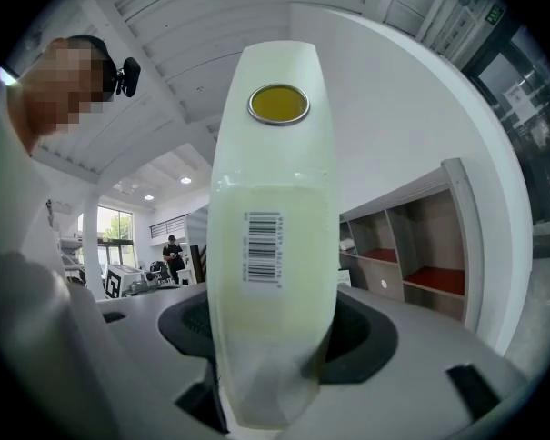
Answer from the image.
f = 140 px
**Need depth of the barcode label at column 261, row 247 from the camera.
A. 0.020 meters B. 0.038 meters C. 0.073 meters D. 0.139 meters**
C

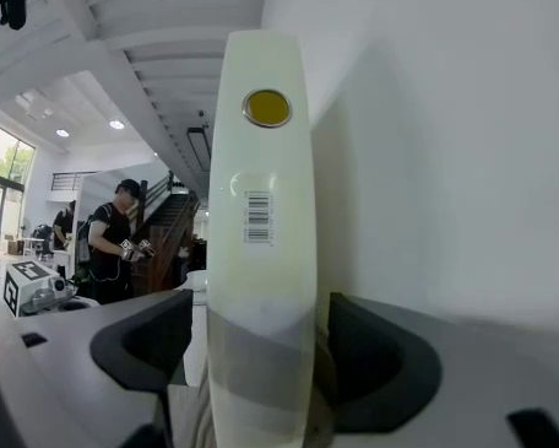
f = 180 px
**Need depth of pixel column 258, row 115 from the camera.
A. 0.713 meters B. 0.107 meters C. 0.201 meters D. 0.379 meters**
B

